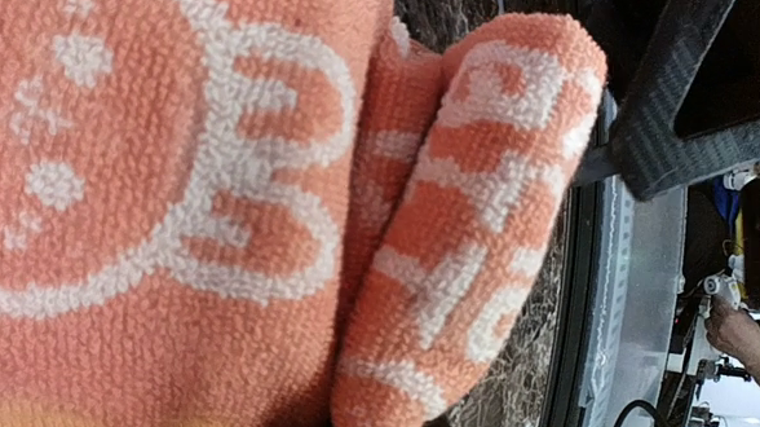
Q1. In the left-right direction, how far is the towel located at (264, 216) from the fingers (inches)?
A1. left 0.7

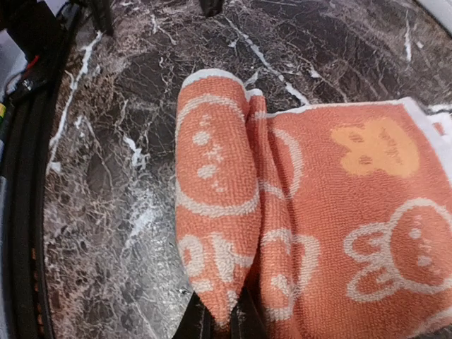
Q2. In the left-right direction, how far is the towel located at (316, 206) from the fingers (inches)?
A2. right 1.7

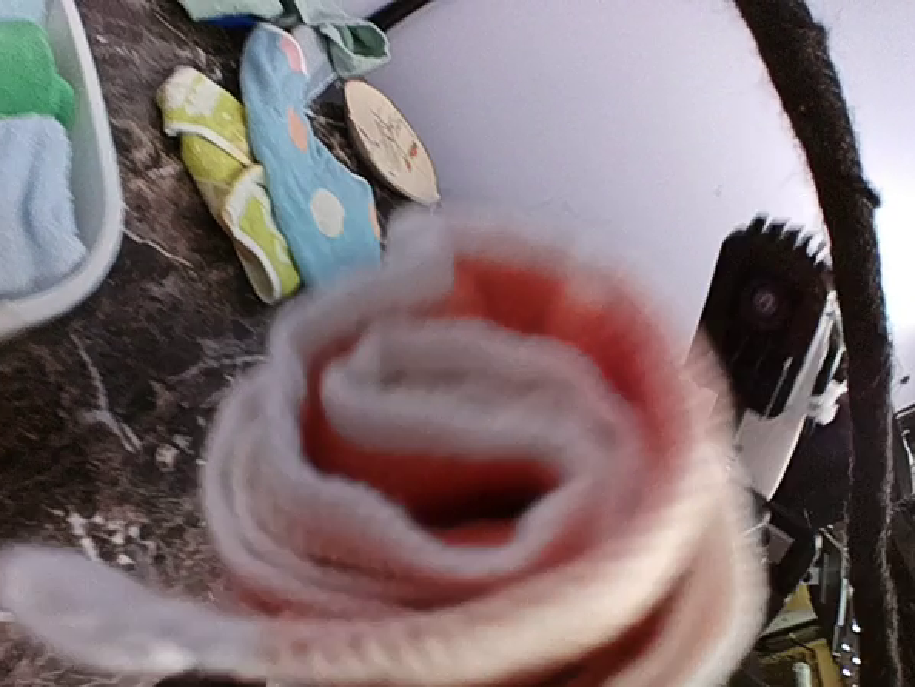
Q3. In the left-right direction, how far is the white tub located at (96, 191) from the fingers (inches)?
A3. left 6.0

